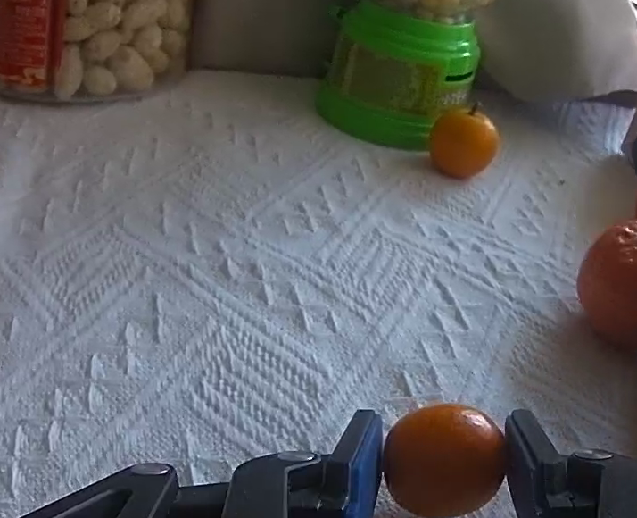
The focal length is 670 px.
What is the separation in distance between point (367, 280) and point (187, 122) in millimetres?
135

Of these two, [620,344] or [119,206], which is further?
[119,206]

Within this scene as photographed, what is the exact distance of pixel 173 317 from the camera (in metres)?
0.21

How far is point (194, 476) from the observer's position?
16.1 centimetres

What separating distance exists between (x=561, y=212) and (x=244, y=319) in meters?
0.17

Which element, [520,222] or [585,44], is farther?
[585,44]

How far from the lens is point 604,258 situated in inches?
8.65

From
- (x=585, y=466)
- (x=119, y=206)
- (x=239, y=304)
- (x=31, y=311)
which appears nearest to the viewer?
(x=585, y=466)

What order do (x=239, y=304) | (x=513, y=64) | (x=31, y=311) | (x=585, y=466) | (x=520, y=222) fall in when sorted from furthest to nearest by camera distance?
1. (x=513, y=64)
2. (x=520, y=222)
3. (x=239, y=304)
4. (x=31, y=311)
5. (x=585, y=466)

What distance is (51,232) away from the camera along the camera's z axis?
23.0 centimetres

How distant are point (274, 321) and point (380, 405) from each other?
45 millimetres

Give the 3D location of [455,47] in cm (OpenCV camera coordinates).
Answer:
(6.6, -10.6, 31.8)

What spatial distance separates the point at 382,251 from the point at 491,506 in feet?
0.38

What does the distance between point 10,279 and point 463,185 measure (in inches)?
8.08

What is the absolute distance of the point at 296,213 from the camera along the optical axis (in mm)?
268

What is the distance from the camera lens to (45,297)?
203 millimetres

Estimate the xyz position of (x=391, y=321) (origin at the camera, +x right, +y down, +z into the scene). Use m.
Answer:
(0.024, 0.021, 0.221)

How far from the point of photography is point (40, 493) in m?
0.15

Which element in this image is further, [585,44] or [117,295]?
[585,44]

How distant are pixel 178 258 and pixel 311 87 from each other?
0.18 metres

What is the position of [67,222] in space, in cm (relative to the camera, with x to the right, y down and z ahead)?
(-9.5, -1.3, 23.7)

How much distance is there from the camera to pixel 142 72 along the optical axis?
1.047 ft

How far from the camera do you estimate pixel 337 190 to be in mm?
287
